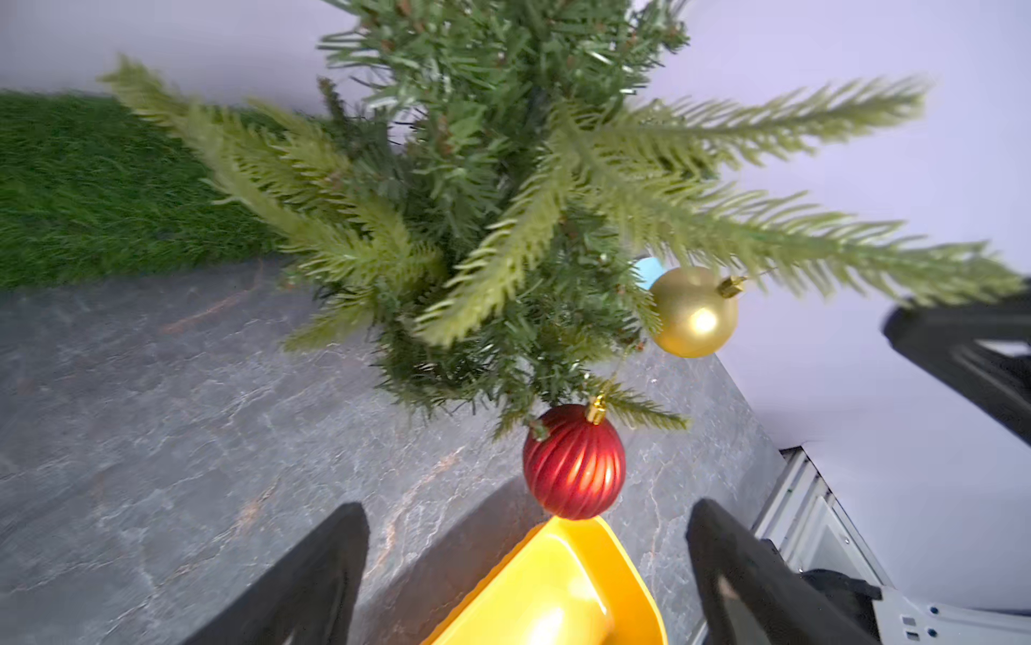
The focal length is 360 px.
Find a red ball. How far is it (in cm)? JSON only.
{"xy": [574, 466], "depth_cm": 17.6}
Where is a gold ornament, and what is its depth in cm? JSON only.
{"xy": [696, 303], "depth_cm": 22.1}
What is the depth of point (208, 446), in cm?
29.8
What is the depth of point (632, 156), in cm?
10.7
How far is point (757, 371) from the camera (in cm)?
65.4
